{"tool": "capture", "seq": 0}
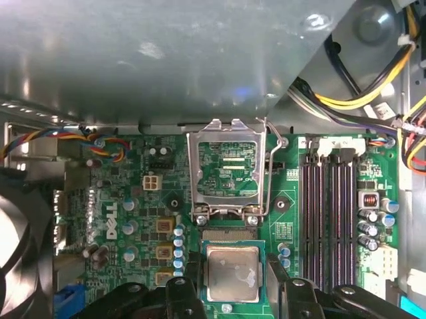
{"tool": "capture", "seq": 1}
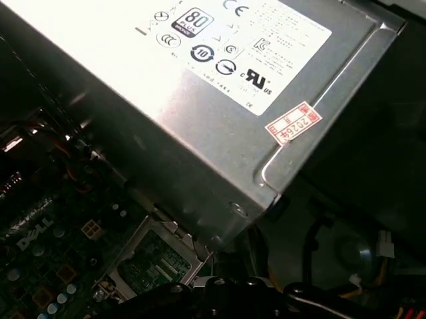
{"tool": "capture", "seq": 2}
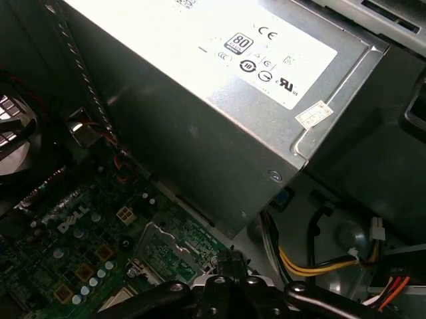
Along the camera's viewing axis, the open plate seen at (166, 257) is 206 mm out.
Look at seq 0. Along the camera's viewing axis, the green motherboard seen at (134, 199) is 188 mm out.
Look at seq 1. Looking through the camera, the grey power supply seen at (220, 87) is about 72 mm away.
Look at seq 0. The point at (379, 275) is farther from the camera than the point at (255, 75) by 82 mm.
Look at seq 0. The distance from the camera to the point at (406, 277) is 188 mm.
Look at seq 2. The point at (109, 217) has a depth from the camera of 214 mm.
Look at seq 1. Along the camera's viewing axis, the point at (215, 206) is 88 mm out.
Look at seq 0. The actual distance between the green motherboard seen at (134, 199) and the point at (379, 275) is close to 175 mm.
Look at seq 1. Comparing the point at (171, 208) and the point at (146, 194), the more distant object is the point at (146, 194).
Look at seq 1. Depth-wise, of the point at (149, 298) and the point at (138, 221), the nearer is the point at (149, 298).
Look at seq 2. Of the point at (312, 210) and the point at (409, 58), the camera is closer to the point at (409, 58).
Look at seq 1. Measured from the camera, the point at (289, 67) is 76 mm away.
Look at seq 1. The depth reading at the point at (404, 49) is 100 mm.
